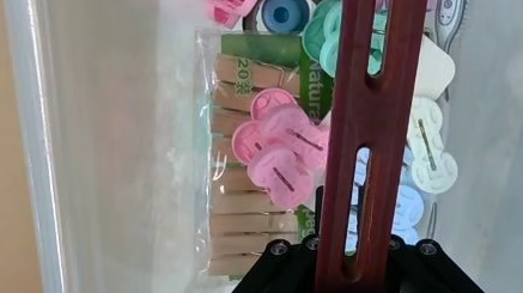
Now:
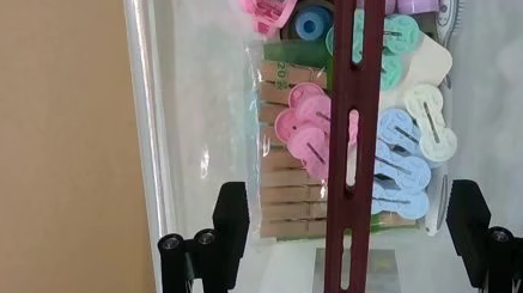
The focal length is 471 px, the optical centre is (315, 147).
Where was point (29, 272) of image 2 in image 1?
out of view
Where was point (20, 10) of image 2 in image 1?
out of view
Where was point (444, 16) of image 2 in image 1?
moved
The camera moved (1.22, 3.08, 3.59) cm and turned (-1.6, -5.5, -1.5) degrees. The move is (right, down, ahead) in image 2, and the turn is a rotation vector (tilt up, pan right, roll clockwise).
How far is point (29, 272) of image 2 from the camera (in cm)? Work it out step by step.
In image 1: out of view, so can't triangulate
Depth ≈ 48.2 cm
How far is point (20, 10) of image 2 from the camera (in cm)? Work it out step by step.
In image 1: out of view, so can't triangulate
Depth ≈ 39.0 cm
